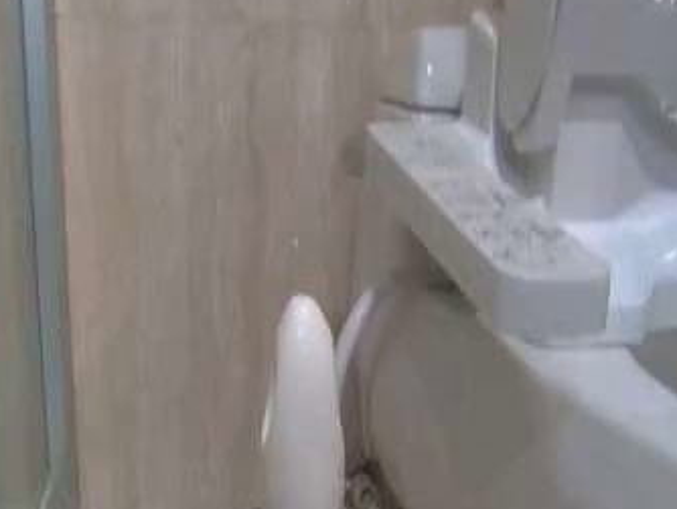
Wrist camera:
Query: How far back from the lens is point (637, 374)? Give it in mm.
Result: Estimated at 458 mm.
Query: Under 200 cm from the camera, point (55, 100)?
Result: Yes
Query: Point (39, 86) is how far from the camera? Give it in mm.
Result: The camera is 667 mm from point (39, 86).
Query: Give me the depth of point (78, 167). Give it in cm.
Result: Estimated at 72.6 cm.
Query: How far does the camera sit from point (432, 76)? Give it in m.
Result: 0.668 m.
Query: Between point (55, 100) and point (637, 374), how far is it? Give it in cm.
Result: About 59.6 cm apart.
